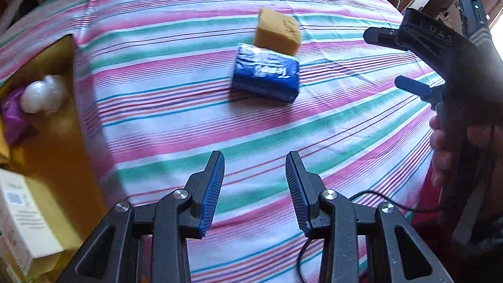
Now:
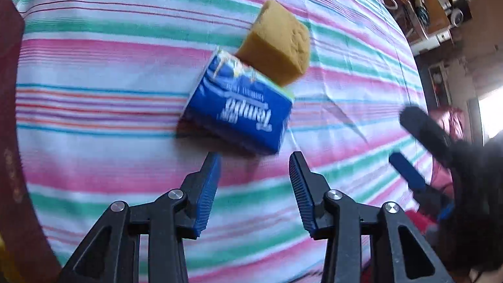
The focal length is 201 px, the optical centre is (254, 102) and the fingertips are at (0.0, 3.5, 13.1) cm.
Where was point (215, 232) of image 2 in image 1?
[261, 168]
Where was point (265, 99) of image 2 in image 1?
[280, 62]
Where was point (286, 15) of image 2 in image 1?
[276, 14]
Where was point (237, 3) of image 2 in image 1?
[241, 18]
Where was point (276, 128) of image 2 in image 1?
[293, 75]
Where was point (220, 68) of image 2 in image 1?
[245, 52]
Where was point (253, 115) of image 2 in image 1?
[275, 71]
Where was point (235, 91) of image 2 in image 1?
[259, 61]
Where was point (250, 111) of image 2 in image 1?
[272, 70]
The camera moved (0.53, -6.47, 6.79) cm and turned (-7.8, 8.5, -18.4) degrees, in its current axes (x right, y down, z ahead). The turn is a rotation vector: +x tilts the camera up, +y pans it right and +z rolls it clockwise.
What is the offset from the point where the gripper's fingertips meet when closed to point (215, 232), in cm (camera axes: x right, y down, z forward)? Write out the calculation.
Match in image 1: (261, 168)
Lens distortion: too large to triangulate
Depth ≈ 12.3 cm
Right of the camera ≈ -2.9 cm
Down from the camera ≈ 9.5 cm
Offset = (right, down, depth) − fingertips = (-2.9, 9.5, 12.3) − (0.0, 3.5, 13.1) = (-2.9, 6.0, -0.8) cm
Would the fingertips close on that exact spot? no
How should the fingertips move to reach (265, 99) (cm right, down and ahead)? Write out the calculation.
Match in image 1: (280, 62)
Lens distortion: small
With the camera's turn undone = (280, 62) rotated by (7.8, -8.5, 18.4) degrees = (267, 40)
Disparity in y = 40 − 99 = -59 px
Pixels from centre = 40 − 102 = -62 px
Depth = (focal length × move down − pixels from centre × move ahead) / disparity = (201 × (-6.47) − (-62) × 6.79) / (-59) = (-1300.47 − (-420.98)) / (-59) = -879.49 / (-59) = 14.9 cm
Right of the camera = (x − centre x) × depth / focal length = (265 − 254) × 14.9 / 201 = 0.8 cm
Down from the camera = (y − centre y) × depth / focal length = (99 − 102) × 14.9 / 201 = -0.2 cm
Offset = (right, down, depth) − fingertips = (0.8, -0.2, 14.9) − (0.0, 3.5, 13.1) = (0.8, -3.7, 1.8) cm
Would the fingertips close on that exact spot? no
